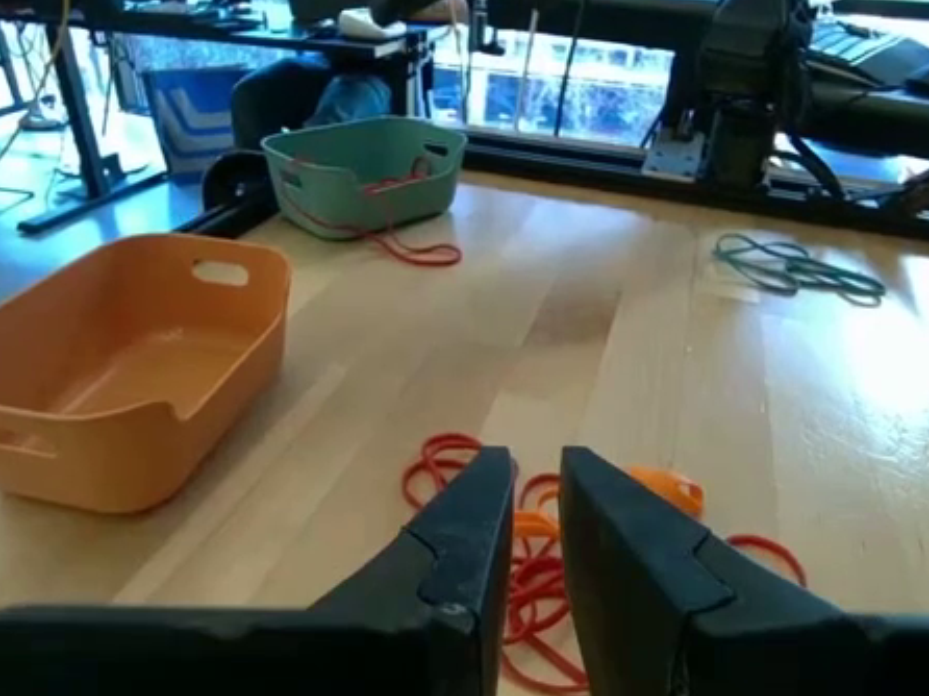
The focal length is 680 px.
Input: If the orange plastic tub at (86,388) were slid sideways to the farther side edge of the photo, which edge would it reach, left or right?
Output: right
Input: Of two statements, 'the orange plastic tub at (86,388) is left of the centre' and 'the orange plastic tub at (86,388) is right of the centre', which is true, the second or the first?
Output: the first
